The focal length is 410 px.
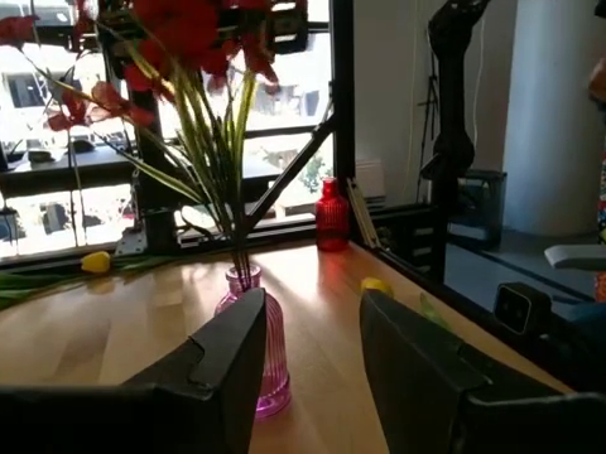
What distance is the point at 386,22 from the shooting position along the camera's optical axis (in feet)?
11.064

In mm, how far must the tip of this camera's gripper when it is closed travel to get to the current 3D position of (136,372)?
392

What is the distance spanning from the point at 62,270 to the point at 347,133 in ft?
1.893

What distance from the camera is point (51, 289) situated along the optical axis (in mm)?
648

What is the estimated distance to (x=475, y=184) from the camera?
11.500 feet

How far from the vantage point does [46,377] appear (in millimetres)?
424

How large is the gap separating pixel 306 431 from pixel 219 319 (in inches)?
12.04

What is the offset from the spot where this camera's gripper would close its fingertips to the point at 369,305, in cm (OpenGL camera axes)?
(1.2, 0.2, 1.2)

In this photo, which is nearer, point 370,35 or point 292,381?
point 292,381

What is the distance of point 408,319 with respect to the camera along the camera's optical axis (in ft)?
0.277

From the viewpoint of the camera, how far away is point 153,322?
0.531 metres

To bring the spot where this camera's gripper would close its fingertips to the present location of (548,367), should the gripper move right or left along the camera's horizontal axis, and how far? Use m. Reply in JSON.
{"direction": "right", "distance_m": 0.239}

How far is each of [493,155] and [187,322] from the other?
364.8 cm

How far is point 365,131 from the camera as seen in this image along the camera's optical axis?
3569mm

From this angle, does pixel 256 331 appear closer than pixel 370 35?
Yes

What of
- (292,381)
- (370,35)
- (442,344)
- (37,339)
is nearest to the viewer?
(442,344)

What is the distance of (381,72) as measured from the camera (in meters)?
3.469

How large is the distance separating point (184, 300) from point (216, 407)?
1.861 ft

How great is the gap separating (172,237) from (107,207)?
403 millimetres

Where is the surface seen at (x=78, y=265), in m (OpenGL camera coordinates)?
(-0.400, -0.069, -0.703)

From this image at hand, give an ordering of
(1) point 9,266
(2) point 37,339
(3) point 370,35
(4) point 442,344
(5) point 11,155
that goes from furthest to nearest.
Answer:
1. (3) point 370,35
2. (5) point 11,155
3. (1) point 9,266
4. (2) point 37,339
5. (4) point 442,344

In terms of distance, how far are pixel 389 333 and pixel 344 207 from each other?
0.689 meters

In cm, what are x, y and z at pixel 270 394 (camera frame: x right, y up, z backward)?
(-2.9, -14.7, -35.5)

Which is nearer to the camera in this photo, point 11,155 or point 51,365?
point 51,365

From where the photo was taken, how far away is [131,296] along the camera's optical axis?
1.991 feet

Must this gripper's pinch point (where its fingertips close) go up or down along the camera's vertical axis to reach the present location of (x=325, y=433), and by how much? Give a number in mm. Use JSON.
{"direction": "down", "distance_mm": 152}

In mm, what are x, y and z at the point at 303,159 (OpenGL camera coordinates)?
(-1, 126, -771)
